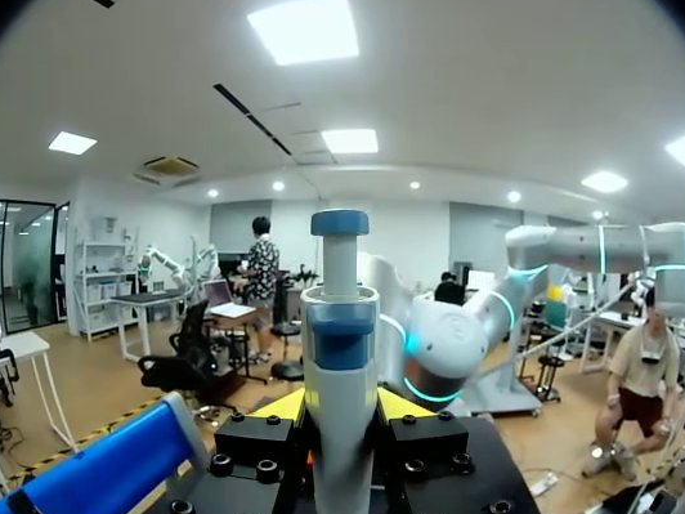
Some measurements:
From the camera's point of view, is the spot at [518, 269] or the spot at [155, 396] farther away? the spot at [155, 396]
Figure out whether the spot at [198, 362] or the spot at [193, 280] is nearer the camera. the spot at [198, 362]
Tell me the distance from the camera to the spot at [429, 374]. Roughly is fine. 0.3 meters
